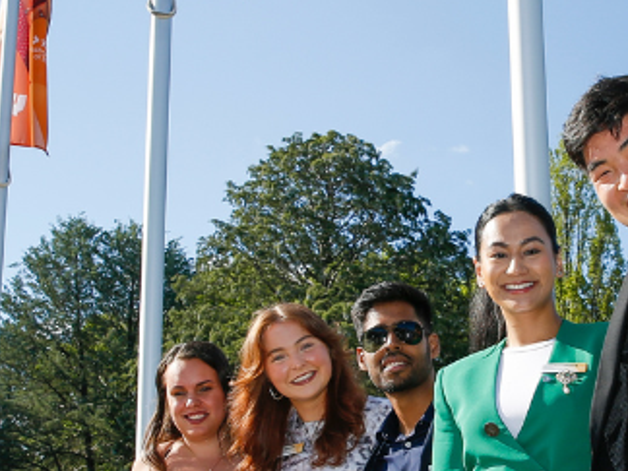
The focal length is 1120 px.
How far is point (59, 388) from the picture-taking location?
3507 cm

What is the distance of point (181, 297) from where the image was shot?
91.7 ft

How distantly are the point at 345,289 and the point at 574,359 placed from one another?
2113 cm

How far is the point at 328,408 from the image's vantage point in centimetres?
436

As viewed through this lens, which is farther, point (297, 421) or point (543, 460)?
point (297, 421)

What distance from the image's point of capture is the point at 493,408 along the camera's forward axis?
308cm

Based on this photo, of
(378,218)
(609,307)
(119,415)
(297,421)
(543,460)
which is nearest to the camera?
(543,460)

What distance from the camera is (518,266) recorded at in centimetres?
328

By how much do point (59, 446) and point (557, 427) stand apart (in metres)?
32.6

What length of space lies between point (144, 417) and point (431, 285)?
18426mm

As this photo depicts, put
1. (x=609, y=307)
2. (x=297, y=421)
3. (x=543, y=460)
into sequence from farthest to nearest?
(x=609, y=307) > (x=297, y=421) > (x=543, y=460)

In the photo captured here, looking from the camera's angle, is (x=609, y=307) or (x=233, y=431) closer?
(x=233, y=431)

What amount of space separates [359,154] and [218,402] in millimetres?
22009

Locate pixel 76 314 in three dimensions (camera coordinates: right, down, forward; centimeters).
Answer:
(-723, 249, 3691)

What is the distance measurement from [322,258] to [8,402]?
10.7 meters

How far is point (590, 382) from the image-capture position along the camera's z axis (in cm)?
296

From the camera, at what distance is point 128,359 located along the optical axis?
3336cm

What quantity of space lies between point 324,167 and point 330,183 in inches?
15.4

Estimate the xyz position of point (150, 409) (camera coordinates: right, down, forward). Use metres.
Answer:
(-0.83, 0.91, 6.08)

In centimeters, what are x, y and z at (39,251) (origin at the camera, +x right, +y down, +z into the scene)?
(-850, 50, 3779)

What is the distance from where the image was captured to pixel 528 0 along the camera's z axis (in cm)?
486

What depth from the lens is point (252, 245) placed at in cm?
2617
